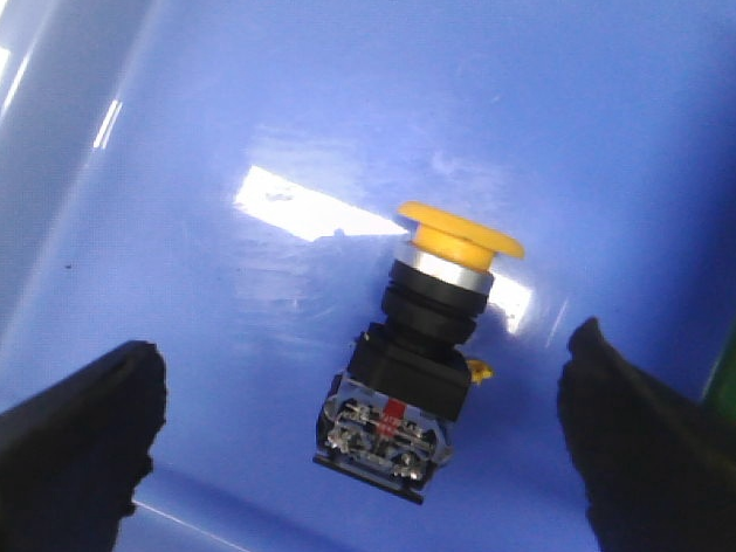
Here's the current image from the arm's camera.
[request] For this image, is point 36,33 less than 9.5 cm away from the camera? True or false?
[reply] False
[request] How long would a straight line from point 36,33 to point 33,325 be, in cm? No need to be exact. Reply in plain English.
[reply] In the real scene, point 36,33 and point 33,325 are separated by 9 cm, point to point.
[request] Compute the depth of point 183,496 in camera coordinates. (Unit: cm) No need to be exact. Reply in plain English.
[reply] Measured from the camera, point 183,496 is 19 cm away.
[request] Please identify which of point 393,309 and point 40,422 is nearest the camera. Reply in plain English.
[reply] Measured from the camera, the closer of point 393,309 and point 40,422 is point 40,422.
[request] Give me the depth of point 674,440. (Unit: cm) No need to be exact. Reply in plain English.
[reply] Seen from the camera, point 674,440 lies at a depth of 7 cm.
